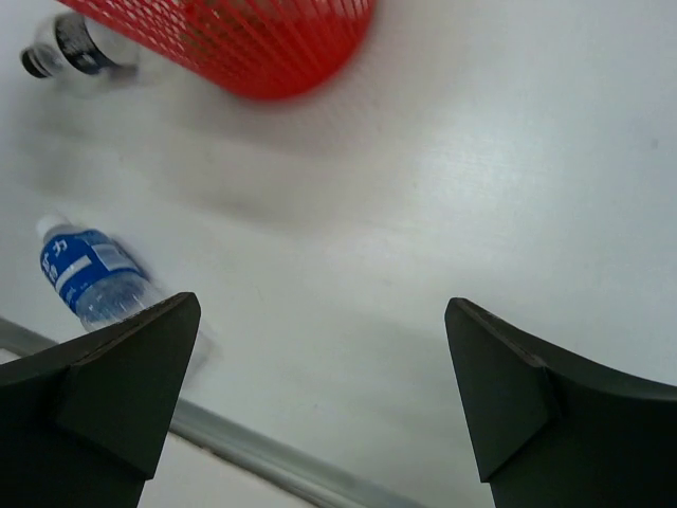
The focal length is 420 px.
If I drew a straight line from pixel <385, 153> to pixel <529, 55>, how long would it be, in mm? 128 mm
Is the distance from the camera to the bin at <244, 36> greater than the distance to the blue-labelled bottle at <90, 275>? no
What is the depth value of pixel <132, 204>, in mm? 412 mm
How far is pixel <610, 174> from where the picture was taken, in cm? 28.7 cm
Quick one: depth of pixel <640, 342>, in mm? 275 mm
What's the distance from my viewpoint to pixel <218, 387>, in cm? 36.9 cm
